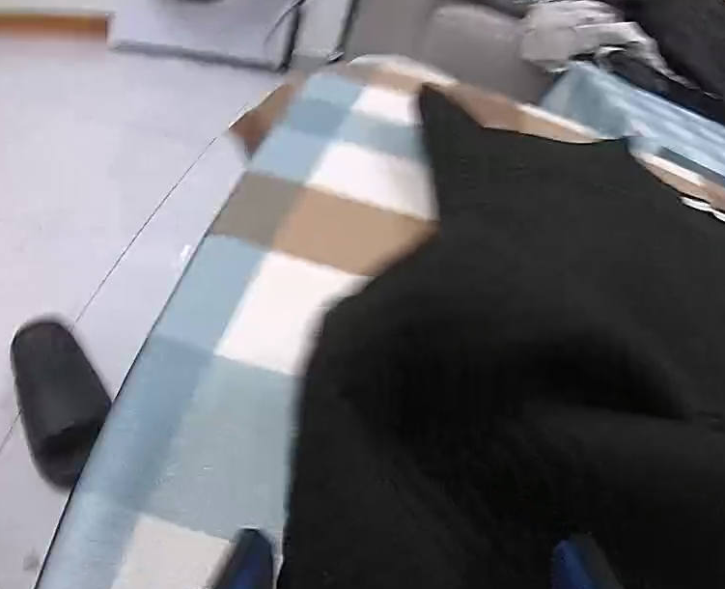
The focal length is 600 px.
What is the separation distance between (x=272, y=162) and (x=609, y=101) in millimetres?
1198

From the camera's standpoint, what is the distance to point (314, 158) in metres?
0.359

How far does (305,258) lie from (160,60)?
1.966 meters

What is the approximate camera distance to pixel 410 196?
34.8 centimetres

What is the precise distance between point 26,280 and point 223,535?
1.011 meters

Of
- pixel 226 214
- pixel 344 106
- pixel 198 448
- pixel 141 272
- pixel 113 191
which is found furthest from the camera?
pixel 113 191

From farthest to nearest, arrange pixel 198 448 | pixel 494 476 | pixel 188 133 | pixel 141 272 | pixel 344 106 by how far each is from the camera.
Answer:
pixel 188 133, pixel 141 272, pixel 344 106, pixel 198 448, pixel 494 476

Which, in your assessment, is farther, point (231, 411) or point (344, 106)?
point (344, 106)

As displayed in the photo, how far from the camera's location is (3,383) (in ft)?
2.605

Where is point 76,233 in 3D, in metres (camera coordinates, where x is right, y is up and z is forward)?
(-0.577, 0.142, 1.115)

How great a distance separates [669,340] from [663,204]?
0.186 m

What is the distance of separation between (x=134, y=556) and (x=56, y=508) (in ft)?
2.112

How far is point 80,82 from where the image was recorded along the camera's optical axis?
5.542 ft

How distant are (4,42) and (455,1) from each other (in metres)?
1.706

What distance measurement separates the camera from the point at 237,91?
180.9 cm

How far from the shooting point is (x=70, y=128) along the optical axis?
1.448 m

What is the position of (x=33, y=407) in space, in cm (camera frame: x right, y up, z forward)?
(-45.2, -13.5, 71.7)

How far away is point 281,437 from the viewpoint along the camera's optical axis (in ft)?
0.632

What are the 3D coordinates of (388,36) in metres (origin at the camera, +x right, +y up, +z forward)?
(0.063, 0.767, 1.651)

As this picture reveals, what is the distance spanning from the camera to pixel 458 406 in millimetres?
161

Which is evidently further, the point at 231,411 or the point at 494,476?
the point at 231,411

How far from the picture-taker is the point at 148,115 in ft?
5.176

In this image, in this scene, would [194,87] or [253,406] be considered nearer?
[253,406]
